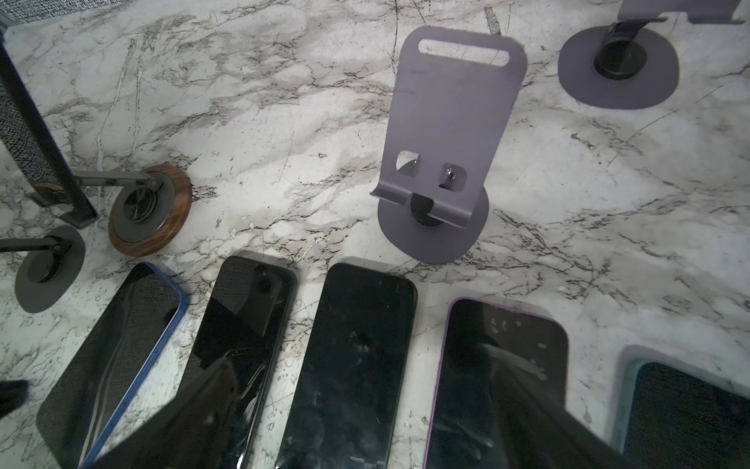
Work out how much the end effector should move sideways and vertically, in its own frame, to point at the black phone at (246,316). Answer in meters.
0.099 m left and 0.068 m down
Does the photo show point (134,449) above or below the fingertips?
below
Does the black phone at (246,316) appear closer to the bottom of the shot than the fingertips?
no
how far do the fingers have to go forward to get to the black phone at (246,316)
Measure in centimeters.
9.8 cm
